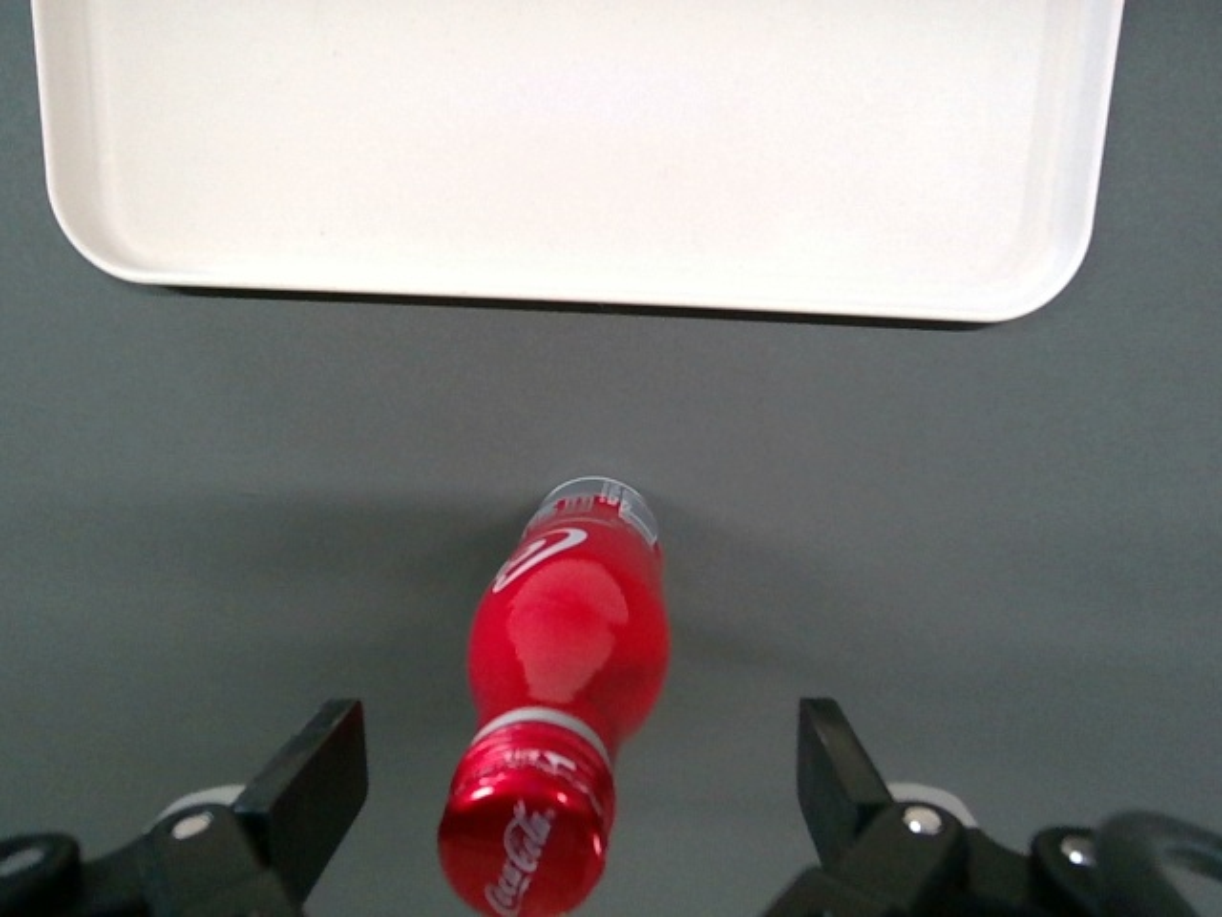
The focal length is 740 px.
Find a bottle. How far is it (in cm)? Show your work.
Pixel: (569, 639)
Opposite edges: (470, 684), (647, 714)
Apparent size = √((647 - 470)² + (714 - 684)²) = 180 px
Physical size ≈ 4.1 cm
Depth = focal length · physical size / apparent size = 740 · 4.1 / 180 = 16.9 cm
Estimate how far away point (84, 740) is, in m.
0.304
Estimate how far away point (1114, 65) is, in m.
0.257
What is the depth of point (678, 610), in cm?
29.3
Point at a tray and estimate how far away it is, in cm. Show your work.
Pixel: (829, 157)
Opposite edges: (46, 161), (1098, 161)
Apparent size = 1098 - 46 = 1052 px
Physical size ≈ 37.7 cm
Depth = focal length · physical size / apparent size = 740 · 37.7 / 1052 = 26.5 cm
